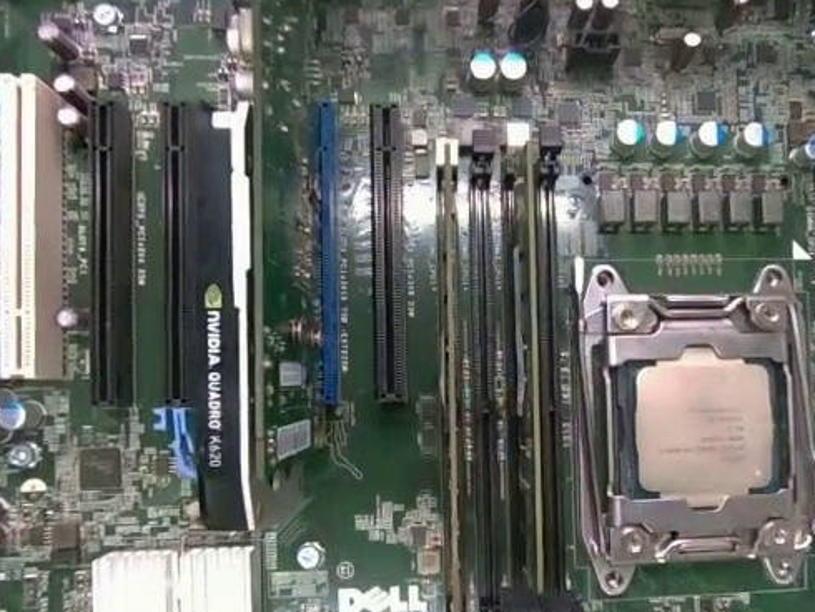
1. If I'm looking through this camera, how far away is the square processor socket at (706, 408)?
20.4 cm
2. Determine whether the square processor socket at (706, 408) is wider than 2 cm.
yes
